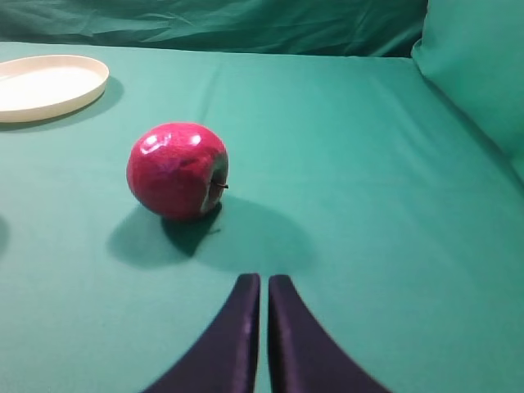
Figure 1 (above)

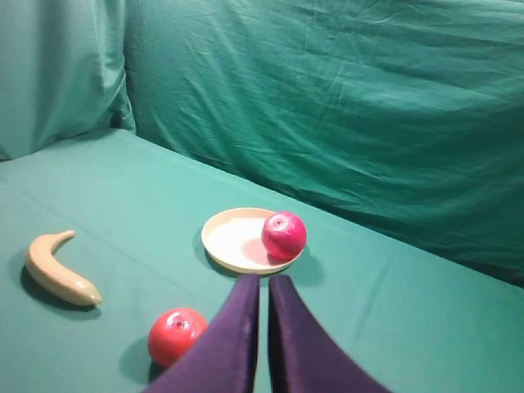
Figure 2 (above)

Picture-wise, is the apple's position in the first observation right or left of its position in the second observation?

Left

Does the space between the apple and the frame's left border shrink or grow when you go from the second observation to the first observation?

Shrink

